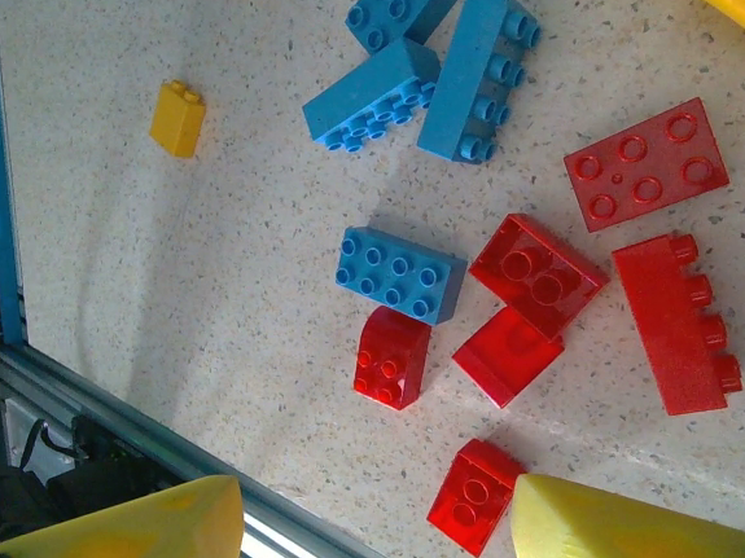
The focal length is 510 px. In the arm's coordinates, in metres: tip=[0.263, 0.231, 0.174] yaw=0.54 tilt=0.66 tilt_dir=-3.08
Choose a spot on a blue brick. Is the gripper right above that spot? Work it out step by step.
Blue brick: at (408, 277)
Going straight down, the gripper lands at: (584, 336)
Offset right in the picture ≈ -0.079 m
Offset up in the picture ≈ 0.024 m
Picture right, in the arm's axes = (cos(yaw), sin(yaw)) = (cos(0.54), sin(0.54)) = (0.858, 0.514)
Picture up, in the arm's axes = (-sin(yaw), cos(yaw)) = (-0.514, 0.858)
Move = offset right · picture right + offset up · picture up = -0.079 · (0.858, 0.514) + 0.024 · (-0.514, 0.858) = (-0.080, -0.020) m
Goal = tip + move = (0.263, 0.231) + (-0.080, -0.020) = (0.183, 0.211) m
Length of the move = √((-0.080)² + (-0.020)²) = 0.082 m
Lined up (within 0.02 m)? 0.082 ≥ 0.02, so no
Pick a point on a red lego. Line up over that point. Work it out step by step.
Red lego: at (658, 163)
Going straight down, the gripper lands at: (584, 336)
Offset right in the picture ≈ 0.026 m
Offset up in the picture ≈ 0.071 m
Picture right, in the arm's axes = (cos(yaw), sin(yaw)) = (cos(0.54), sin(0.54)) = (0.858, 0.514)
Picture up, in the arm's axes = (-sin(yaw), cos(yaw)) = (-0.514, 0.858)
Move = offset right · picture right + offset up · picture up = 0.026 · (0.858, 0.514) + 0.071 · (-0.514, 0.858) = (-0.014, 0.074) m
Goal = tip + move = (0.263, 0.231) + (-0.014, 0.074) = (0.249, 0.305) m
Length of the move = √((-0.014)² + 0.074²) = 0.075 m
Lined up before moving (within 0.02 m)? 0.075 ≥ 0.02, so no
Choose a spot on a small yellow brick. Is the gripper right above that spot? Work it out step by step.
Small yellow brick: at (180, 109)
Going straight down, the gripper lands at: (584, 336)
Offset right in the picture ≈ -0.252 m
Offset up in the picture ≈ 0.126 m
Picture right, in the arm's axes = (cos(yaw), sin(yaw)) = (cos(0.54), sin(0.54)) = (0.858, 0.514)
Picture up, in the arm's axes = (-sin(yaw), cos(yaw)) = (-0.514, 0.858)
Move = offset right · picture right + offset up · picture up = -0.252 · (0.858, 0.514) + 0.126 · (-0.514, 0.858) = (-0.281, -0.021) m
Goal = tip + move = (0.263, 0.231) + (-0.281, -0.021) = (-0.018, 0.210) m
Length of the move = √((-0.281)² + (-0.021)²) = 0.282 m
Lined up (within 0.02 m)? 0.282 ≥ 0.02, so no
